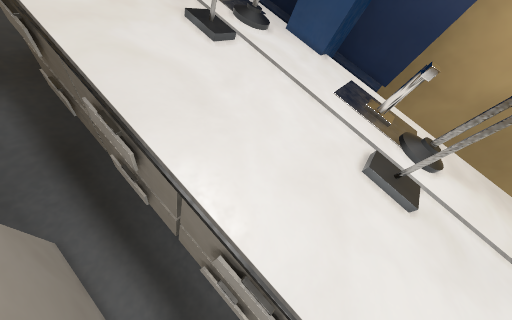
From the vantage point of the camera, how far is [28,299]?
0.527 m

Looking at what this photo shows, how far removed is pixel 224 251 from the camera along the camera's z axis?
0.571 meters

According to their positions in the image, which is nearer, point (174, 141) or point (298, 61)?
point (174, 141)

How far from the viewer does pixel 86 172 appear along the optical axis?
1.182 m

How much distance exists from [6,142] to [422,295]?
2.197m

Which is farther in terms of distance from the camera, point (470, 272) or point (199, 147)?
point (470, 272)

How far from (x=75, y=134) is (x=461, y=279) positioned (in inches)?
86.87

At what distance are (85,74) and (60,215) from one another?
37.47 inches

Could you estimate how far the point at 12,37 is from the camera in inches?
60.60

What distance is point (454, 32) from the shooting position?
5.205ft

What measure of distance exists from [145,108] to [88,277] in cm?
99.9

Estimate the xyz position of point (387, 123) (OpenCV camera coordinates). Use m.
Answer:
(0.766, -0.213, 1.044)

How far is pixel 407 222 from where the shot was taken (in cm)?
69.4

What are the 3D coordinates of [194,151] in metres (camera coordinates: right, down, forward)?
(-0.183, -0.025, 0.534)

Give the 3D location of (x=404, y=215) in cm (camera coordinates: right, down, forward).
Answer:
(58.8, 22.0, 71.1)

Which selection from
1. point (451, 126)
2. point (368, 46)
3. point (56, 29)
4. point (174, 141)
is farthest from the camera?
point (451, 126)

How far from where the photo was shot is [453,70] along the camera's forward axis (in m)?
1.695

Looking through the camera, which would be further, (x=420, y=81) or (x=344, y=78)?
(x=344, y=78)

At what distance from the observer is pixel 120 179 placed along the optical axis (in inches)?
48.45

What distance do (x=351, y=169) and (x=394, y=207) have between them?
21.7 cm

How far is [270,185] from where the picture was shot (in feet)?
1.847

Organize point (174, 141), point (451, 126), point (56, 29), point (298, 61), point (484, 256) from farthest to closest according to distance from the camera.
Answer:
point (451, 126)
point (298, 61)
point (484, 256)
point (56, 29)
point (174, 141)

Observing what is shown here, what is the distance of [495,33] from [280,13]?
5.856 feet
